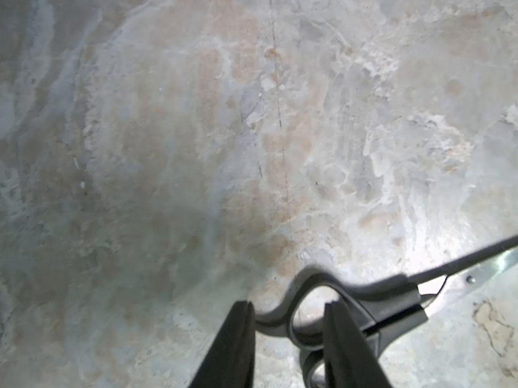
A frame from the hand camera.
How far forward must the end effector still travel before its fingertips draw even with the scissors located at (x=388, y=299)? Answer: 26 millimeters.
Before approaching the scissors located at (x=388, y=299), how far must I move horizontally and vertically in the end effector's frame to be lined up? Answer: Right 46 millimeters, down 26 millimeters.
